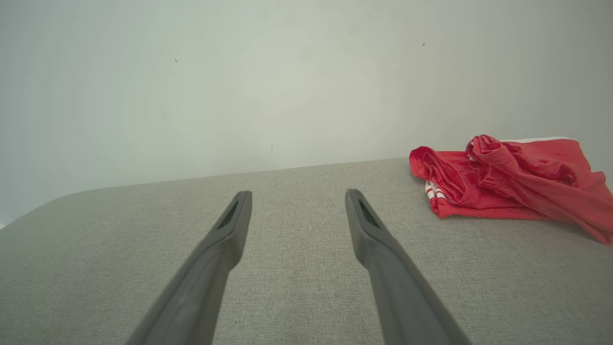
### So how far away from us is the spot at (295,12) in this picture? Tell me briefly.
19.7 in, roughly.

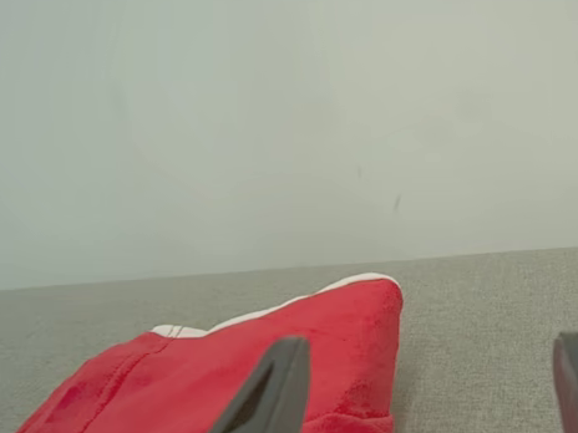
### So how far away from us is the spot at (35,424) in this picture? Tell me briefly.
11.0 in, roughly.

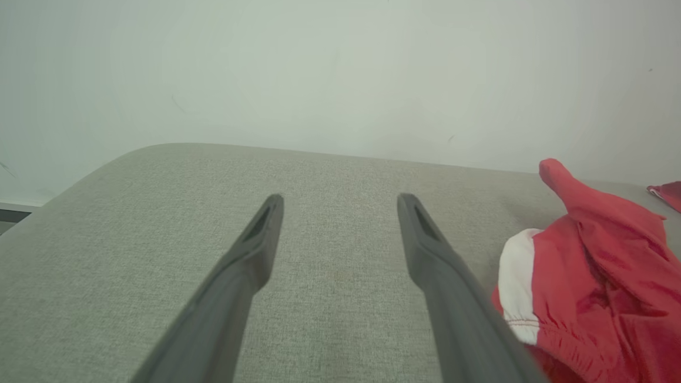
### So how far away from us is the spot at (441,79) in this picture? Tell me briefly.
22.5 in, roughly.

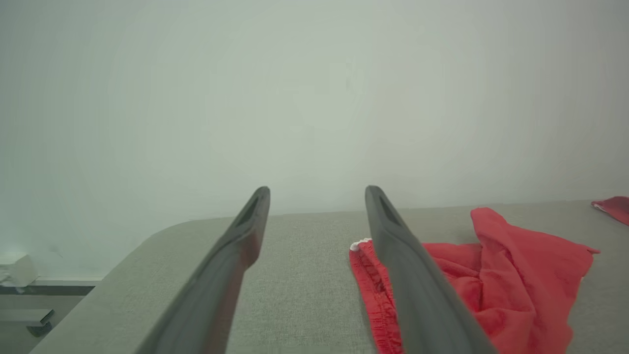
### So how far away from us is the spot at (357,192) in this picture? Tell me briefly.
25.0 in, roughly.

